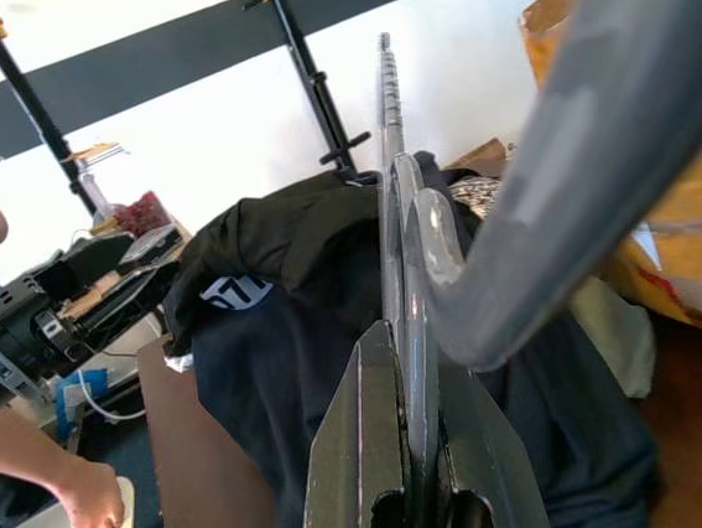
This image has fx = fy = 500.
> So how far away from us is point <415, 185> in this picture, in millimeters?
The camera is 84 millimeters from point <415, 185>.
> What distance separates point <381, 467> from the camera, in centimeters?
It's about 6.4 centimeters away.
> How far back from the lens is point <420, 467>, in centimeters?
Point <420, 467> sits about 6.7 centimeters away.
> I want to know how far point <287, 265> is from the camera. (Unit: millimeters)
The camera is 306 millimeters from point <287, 265>.
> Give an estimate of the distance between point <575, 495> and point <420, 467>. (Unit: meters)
About 0.262 meters, straight-line.
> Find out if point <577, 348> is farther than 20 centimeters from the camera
yes
